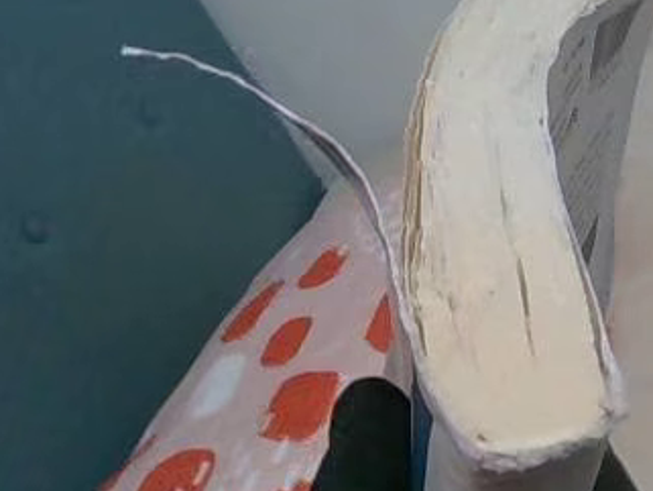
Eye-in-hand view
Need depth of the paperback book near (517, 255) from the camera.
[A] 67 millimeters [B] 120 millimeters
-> A
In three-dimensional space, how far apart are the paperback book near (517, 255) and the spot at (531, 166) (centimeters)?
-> 1.1 centimeters
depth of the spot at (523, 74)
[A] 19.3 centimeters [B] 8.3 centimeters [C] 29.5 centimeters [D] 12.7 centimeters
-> B
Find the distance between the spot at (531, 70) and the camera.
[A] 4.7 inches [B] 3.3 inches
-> B
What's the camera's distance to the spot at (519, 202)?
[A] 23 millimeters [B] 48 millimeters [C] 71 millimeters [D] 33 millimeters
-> C
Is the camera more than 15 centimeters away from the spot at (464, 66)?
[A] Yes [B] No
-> B
